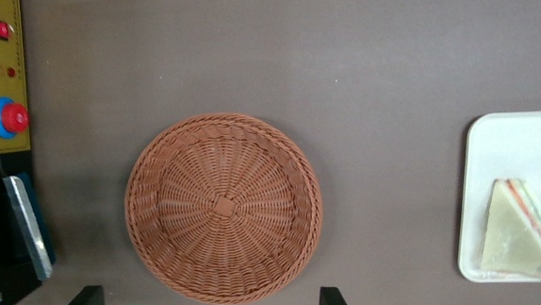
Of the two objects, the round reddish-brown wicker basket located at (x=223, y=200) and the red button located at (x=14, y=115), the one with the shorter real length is the red button.
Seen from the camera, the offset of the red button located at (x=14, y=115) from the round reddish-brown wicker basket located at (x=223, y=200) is 29.5 centimeters left, 12.5 centimeters up and 6.2 centimeters back.
